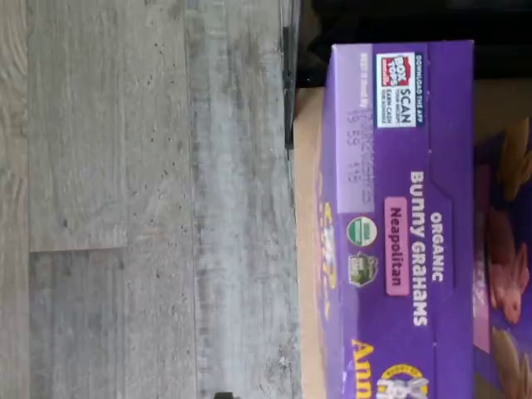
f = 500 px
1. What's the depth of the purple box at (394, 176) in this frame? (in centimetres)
16.4 centimetres
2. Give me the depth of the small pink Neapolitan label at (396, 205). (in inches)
6.4 inches
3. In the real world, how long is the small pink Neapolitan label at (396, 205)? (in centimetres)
3.2 centimetres
